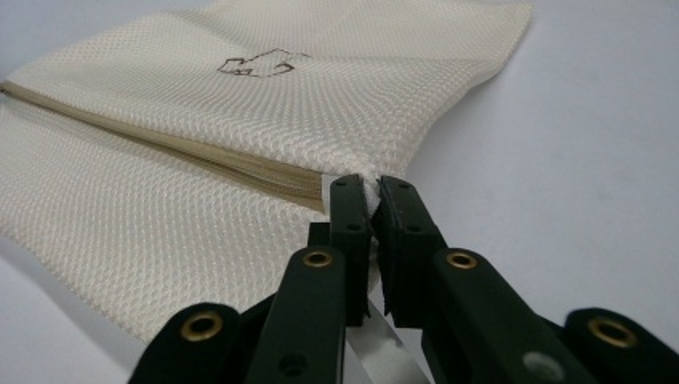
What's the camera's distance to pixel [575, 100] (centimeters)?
22.6 centimeters
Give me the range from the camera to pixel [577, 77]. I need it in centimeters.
24.1 centimeters
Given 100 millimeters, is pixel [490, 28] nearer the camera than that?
no
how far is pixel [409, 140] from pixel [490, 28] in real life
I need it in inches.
8.6 inches
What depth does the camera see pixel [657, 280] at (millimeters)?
149 millimeters
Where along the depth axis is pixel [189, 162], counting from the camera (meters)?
0.172 meters
